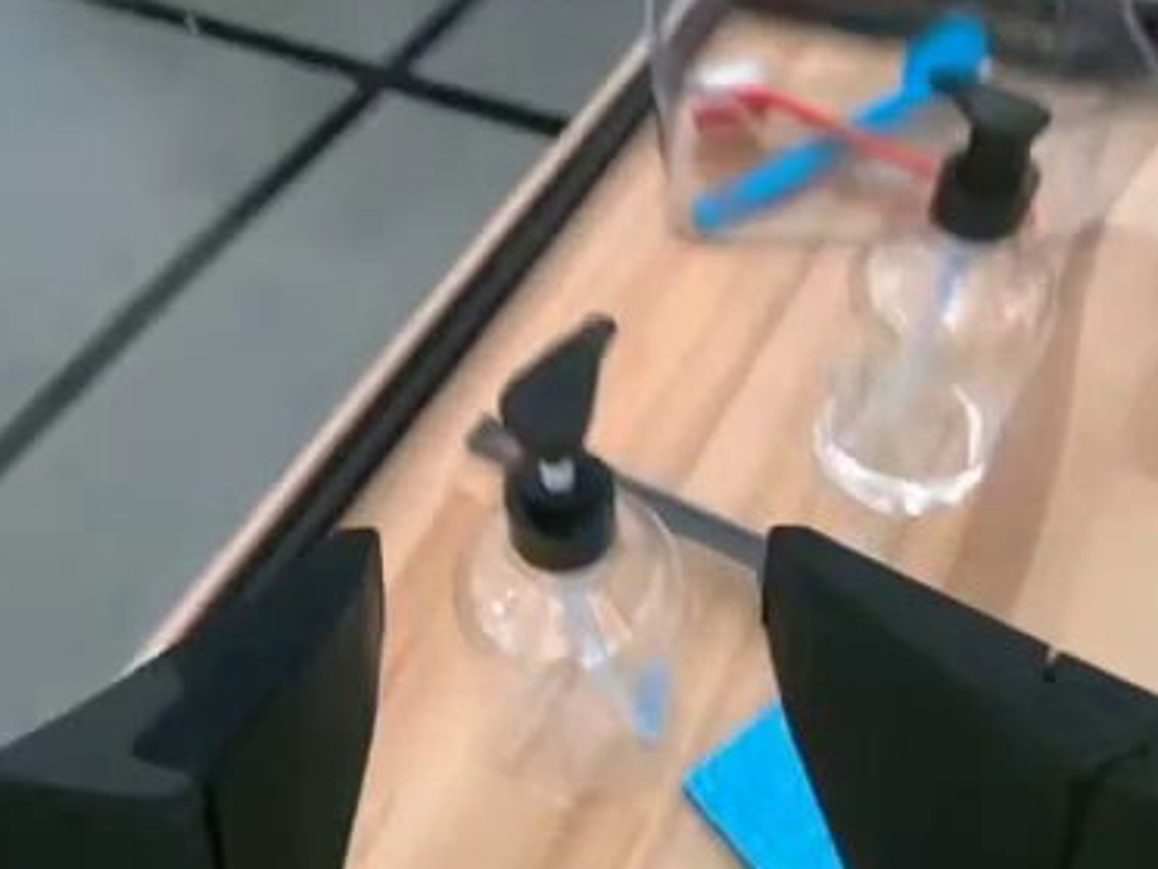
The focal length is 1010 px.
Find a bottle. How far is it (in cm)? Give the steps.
Position in the image: (957, 284)
Opposite edges: (857, 267), (1043, 337)
Span in pixels = √((1043 - 857)² + (337 - 267)²) = 199 px
Real span ≈ 6.8 cm
Depth = focal length × real span / span in pixels = 1010 × 6.8 / 199 = 34.5 cm
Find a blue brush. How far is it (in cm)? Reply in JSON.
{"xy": [789, 166], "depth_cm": 57.0}
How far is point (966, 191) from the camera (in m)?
0.32
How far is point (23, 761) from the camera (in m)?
0.06
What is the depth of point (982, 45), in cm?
56.4
